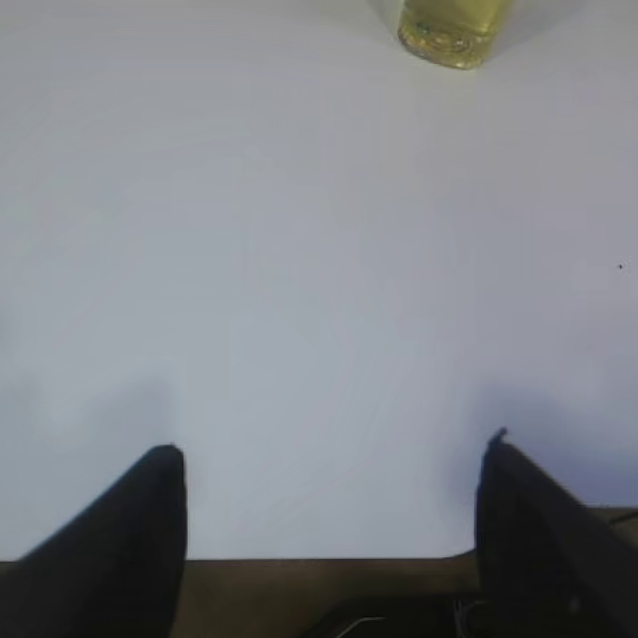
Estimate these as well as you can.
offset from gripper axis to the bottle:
right 8 centimetres, then up 8 centimetres
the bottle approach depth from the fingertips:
35 centimetres
